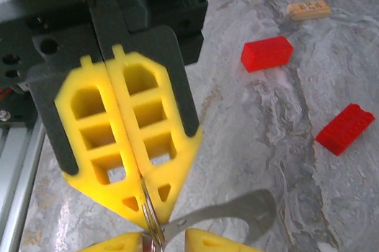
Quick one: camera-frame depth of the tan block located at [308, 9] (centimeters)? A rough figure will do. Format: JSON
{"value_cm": 45}
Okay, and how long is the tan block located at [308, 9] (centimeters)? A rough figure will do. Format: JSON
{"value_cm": 7}
